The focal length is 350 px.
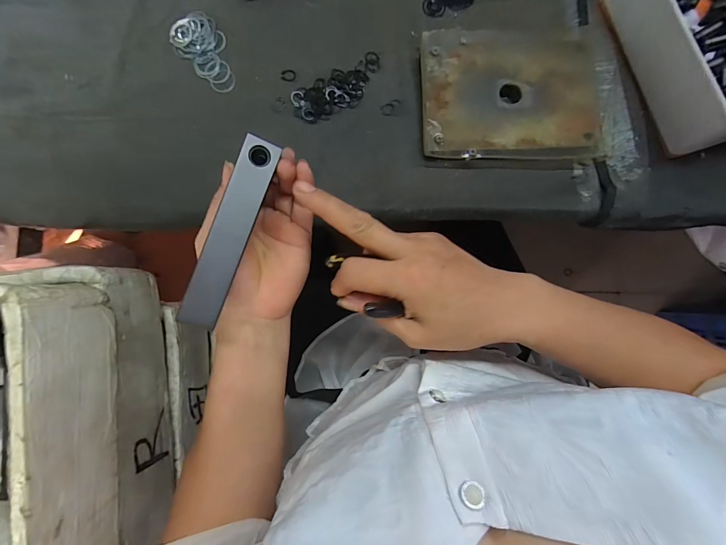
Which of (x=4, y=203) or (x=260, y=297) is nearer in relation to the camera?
(x=260, y=297)

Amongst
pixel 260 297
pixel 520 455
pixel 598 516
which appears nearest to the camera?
pixel 598 516

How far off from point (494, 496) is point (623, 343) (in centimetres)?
14.4

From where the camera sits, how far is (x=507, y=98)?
312 mm

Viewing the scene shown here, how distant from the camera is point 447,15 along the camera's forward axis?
336 mm

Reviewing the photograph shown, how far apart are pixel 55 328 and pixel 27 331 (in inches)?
0.77

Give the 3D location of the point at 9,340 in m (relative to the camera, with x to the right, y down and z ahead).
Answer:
(-0.225, 0.043, 0.223)

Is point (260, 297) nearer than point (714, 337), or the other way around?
point (260, 297)

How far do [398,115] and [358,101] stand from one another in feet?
0.13

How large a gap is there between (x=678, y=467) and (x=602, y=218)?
0.22m

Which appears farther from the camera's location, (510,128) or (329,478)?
(510,128)

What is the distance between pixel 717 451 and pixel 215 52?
450mm

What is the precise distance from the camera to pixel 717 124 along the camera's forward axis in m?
0.27

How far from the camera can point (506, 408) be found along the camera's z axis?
0.20 m

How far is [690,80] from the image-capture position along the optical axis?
0.899 ft

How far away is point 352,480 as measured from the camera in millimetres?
192

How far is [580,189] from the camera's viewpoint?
313 millimetres

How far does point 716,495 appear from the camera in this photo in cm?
15.4

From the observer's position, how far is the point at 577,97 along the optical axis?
0.32m

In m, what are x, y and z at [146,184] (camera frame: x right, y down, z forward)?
(-0.193, -0.078, 0.311)

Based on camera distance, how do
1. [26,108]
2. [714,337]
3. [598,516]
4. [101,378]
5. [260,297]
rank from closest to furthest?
[598,516] < [260,297] < [101,378] < [26,108] < [714,337]

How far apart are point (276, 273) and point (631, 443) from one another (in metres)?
0.23

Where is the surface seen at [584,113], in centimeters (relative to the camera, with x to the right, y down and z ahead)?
(19.9, -14.3, 31.4)
